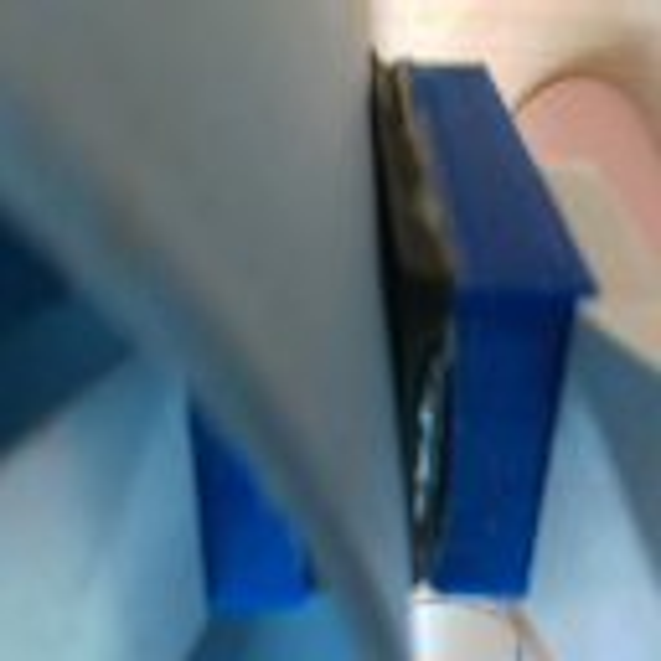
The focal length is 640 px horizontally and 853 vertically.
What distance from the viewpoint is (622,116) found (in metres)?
0.301

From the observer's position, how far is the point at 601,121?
0.300m

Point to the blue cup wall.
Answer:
(493, 312)

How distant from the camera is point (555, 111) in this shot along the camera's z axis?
30.3cm

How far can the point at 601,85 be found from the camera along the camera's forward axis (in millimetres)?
306

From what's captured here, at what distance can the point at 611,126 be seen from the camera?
0.299 meters

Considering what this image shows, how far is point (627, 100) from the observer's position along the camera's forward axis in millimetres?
304
